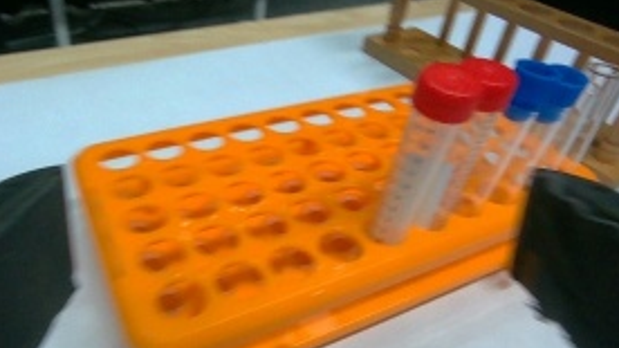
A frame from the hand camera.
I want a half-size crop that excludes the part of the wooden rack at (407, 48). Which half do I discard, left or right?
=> right
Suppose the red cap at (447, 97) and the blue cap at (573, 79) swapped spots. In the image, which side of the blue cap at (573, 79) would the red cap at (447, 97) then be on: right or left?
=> right
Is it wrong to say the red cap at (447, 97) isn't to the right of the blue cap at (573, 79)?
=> no
